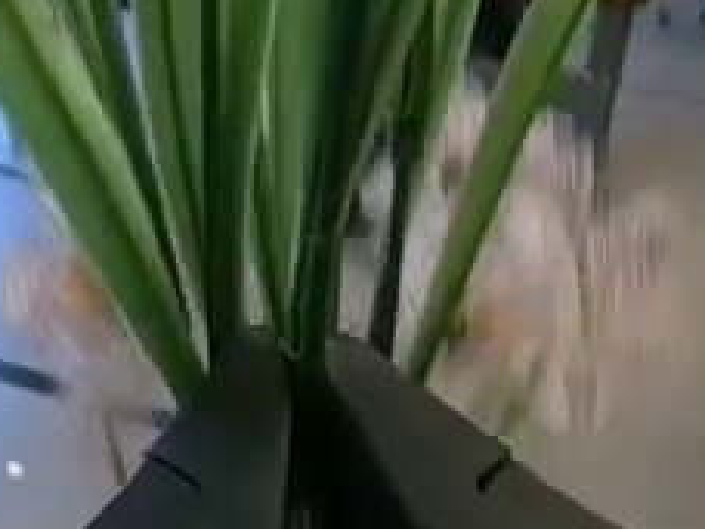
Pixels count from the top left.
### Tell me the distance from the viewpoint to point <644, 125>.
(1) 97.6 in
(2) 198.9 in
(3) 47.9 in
(2)

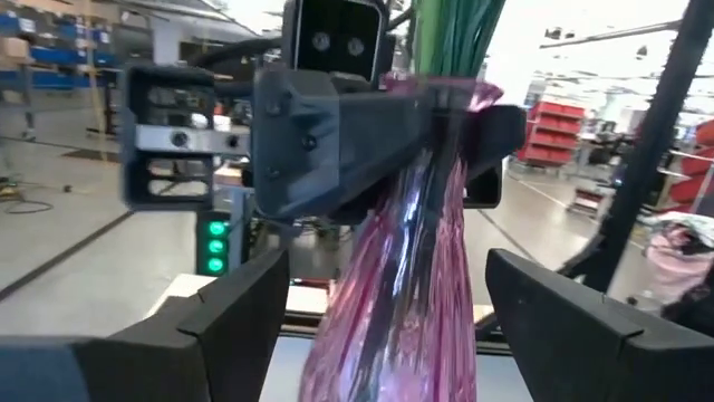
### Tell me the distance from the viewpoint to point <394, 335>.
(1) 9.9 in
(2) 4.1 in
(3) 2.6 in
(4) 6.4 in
(2)

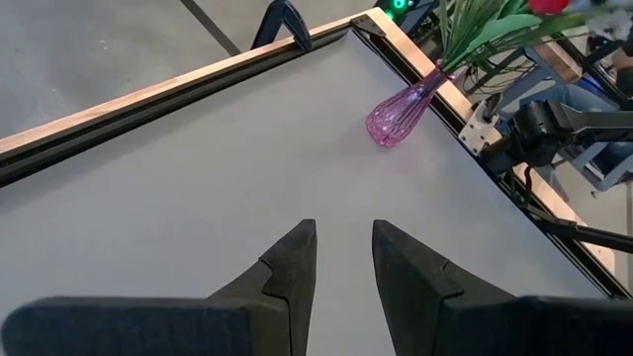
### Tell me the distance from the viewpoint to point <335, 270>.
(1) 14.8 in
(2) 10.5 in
(1)

